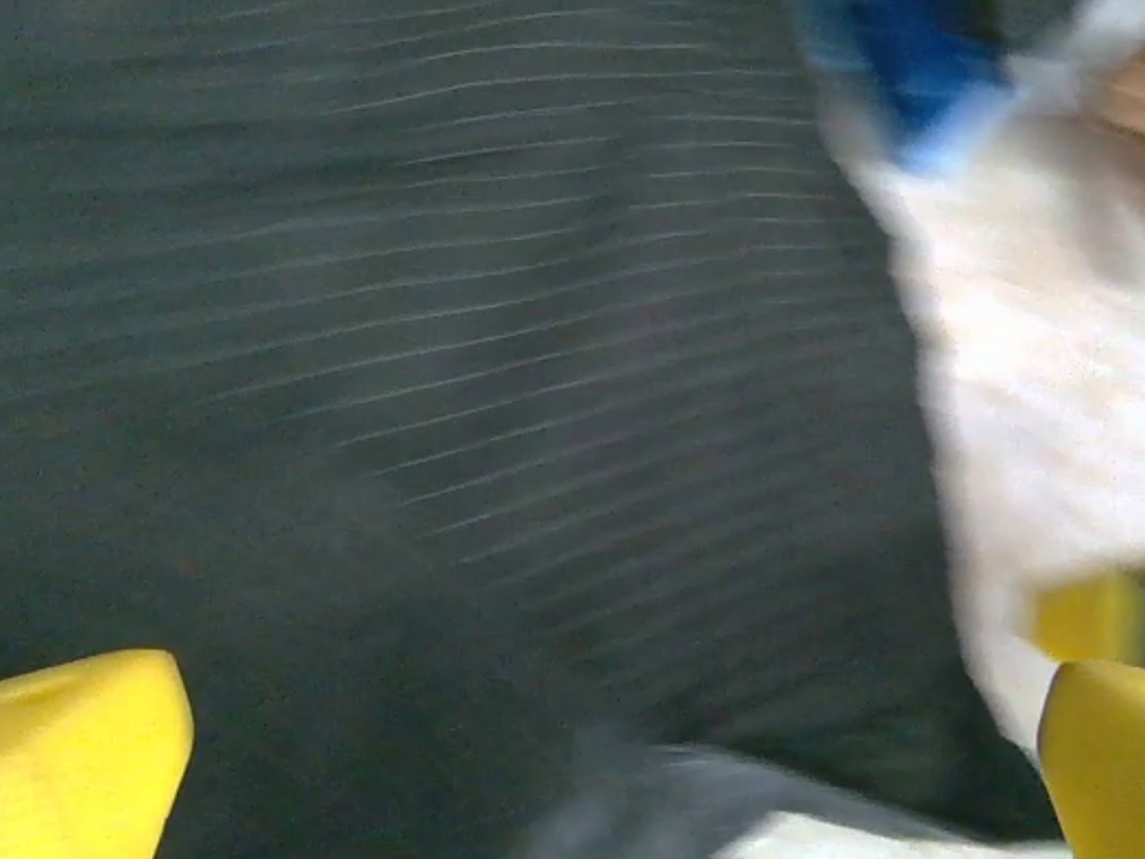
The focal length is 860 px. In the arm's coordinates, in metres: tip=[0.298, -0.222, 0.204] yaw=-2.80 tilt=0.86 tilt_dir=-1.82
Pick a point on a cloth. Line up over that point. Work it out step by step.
Cloth: pixel (419, 352)
Spot straight below the gripper: (265, 626)
Offset right in the picture ≈ 0.042 m
Offset up in the picture ≈ 0.088 m
Picture right, in the arm's axes = (cos(yaw), sin(yaw)) = (cos(-2.80), sin(-2.80)) = (-0.942, -0.335)
Picture up, in the arm's axes = (-sin(yaw), cos(yaw)) = (0.335, -0.942)
Move = offset right * picture right + offset up * picture up = 0.042 * (-0.942, -0.335) + 0.088 * (0.335, -0.942) = (-0.010, -0.097) m
New position = tip + move = (0.298, -0.222) + (-0.010, -0.097) = (0.288, -0.319) m
Length of the move = sqrt((-0.010)^2 + (-0.097)^2) = 0.098 m
Lined up before moving (within 0.02 m)? 0.098 >= 0.02, so no
